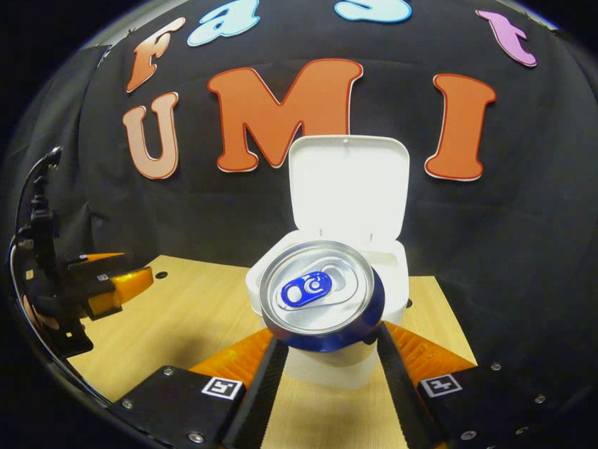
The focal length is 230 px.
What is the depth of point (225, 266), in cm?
69.8
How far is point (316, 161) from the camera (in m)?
0.329
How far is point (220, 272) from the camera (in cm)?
65.9
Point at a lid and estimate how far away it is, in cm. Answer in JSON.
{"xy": [346, 168], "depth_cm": 32.5}
